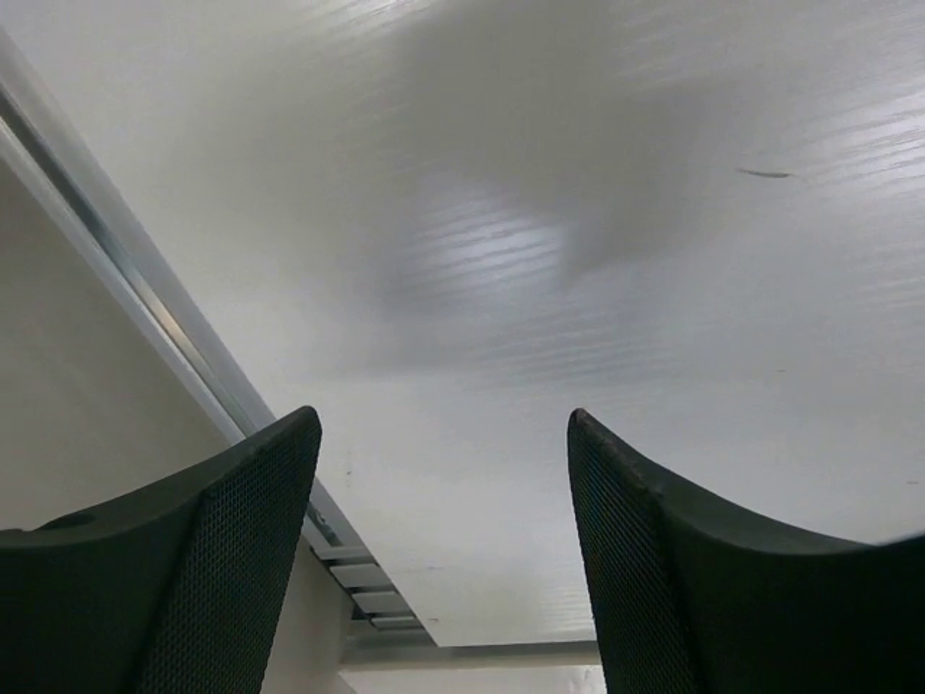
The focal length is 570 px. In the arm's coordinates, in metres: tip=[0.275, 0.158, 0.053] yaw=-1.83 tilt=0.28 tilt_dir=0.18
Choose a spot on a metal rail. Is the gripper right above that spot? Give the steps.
Metal rail: at (175, 340)
Spot straight below the gripper: (460, 326)
Gap right in the image ≈ -0.114 m
Gap up in the image ≈ -0.025 m
Image right, in the arm's axes = (cos(yaw), sin(yaw)) = (cos(-1.83), sin(-1.83)) = (-0.256, -0.967)
Image up, in the arm's axes = (-sin(yaw), cos(yaw)) = (0.967, -0.256)
Move = gap right × image right + gap up × image up = -0.114 × (-0.256, -0.967) + (-0.025) × (0.967, -0.256) = (0.005, 0.117) m
New position = tip + move = (0.275, 0.158) + (0.005, 0.117) = (0.280, 0.275) m
Length of the move = √(0.005² + 0.117²) = 0.117 m
Lined up (within 0.02 m)? 0.117 ≥ 0.02, so no
